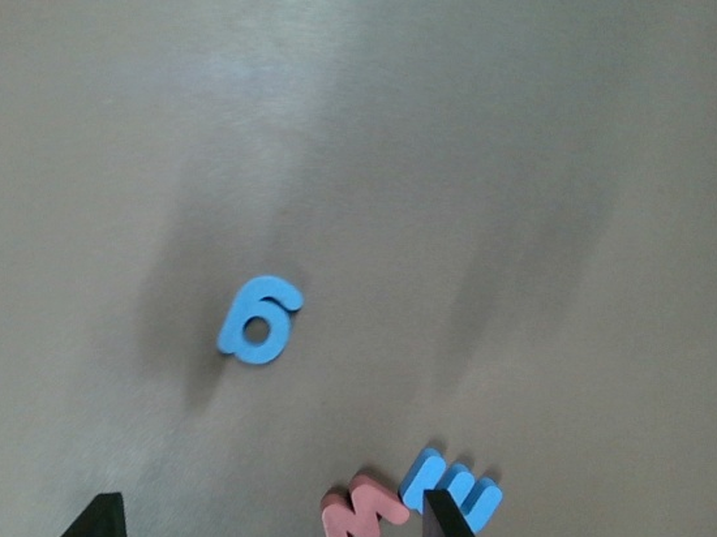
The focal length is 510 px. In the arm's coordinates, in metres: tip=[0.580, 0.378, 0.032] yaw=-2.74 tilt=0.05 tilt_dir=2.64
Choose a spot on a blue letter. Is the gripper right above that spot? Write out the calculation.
Blue letter: at (269, 299)
Going straight down, the gripper lands at: (277, 451)
Offset right in the picture ~ -0.001 m
Offset up in the picture ~ 0.061 m
Picture right, in the arm's axes = (cos(yaw), sin(yaw)) = (cos(-2.74), sin(-2.74)) = (-0.920, -0.391)
Picture up, in the arm's axes = (-sin(yaw), cos(yaw)) = (0.391, -0.920)
Move = offset right * picture right + offset up * picture up = -0.001 * (-0.920, -0.391) + 0.061 * (0.391, -0.920) = (0.025, -0.056) m
Goal = tip + move = (0.580, 0.378) + (0.025, -0.056) = (0.605, 0.322) m
Distance to move = sqrt(0.025**2 + (-0.056)**2) = 0.061 m
Lined up (within 0.02 m)? 0.061 >= 0.02, so no
